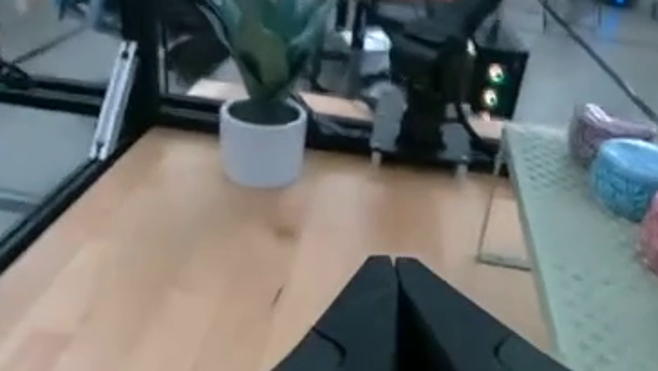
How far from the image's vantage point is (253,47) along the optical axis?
570mm

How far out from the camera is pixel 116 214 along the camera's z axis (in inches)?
22.86

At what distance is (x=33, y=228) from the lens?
54.6cm

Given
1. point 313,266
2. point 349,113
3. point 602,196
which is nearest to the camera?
point 602,196

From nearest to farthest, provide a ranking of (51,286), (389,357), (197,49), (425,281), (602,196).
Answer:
(389,357)
(425,281)
(602,196)
(51,286)
(197,49)

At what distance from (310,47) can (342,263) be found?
216 millimetres

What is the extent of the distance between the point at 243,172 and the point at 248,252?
0.388 feet

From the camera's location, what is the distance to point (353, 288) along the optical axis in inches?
3.55

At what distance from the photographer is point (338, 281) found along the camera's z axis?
1.706 ft

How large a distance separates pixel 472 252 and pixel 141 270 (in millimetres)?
311

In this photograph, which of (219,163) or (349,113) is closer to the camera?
(219,163)

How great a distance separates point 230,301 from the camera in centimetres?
48.6

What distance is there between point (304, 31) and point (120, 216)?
25.6 cm

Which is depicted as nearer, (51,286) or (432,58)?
(51,286)

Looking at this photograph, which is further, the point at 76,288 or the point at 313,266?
the point at 313,266

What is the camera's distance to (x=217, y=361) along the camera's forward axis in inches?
16.89

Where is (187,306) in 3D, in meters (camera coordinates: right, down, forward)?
(-0.114, 0.098, 0.476)

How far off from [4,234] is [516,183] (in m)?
0.444

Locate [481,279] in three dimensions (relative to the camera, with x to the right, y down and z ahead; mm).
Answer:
(141, 87, 540)

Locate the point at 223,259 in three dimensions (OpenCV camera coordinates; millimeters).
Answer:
(-96, 67, 534)

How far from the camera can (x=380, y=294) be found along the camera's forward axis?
8.7 cm

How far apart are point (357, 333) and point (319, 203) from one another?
1.827 feet

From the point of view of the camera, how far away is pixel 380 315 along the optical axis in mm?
79
